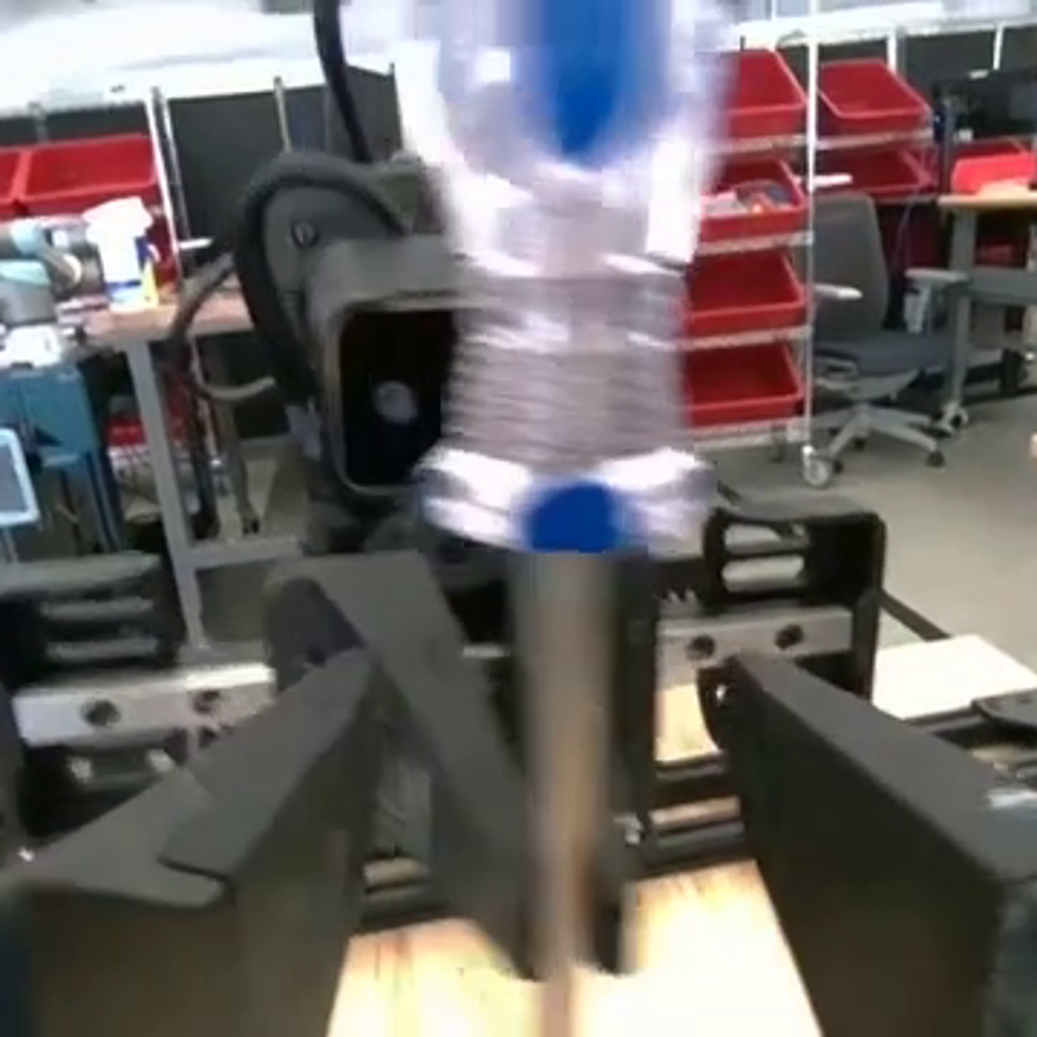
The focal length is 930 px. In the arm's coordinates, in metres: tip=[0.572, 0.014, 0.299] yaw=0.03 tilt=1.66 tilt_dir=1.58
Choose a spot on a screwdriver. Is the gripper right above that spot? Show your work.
Screwdriver: pixel (551, 347)
Where the gripper would land: (577, 820)
Error right in the image ≈ 0.002 m
Error up in the image ≈ -0.018 m (as if seen from straight overhead; perspective puts the point's pixel above the landing spot)
Image right, in the arm's axes = (cos(yaw), sin(yaw)) = (cos(0.03), sin(0.03)) = (1.000, 0.030)
Image up, in the arm's axes = (-sin(yaw), cos(yaw)) = (-0.030, 1.000)
Move = error right · image right + error up · image up = 0.002 · (1.000, 0.030) + (-0.018) · (-0.030, 1.000) = (0.003, -0.018) m
Target = tip + move = (0.572, 0.014) + (0.003, -0.018) = (0.575, -0.004) m
Length of the move = √(0.003² + (-0.018)²) = 0.018 m
Lined up (within 0.02 m)? 0.018 < 0.02, so yes
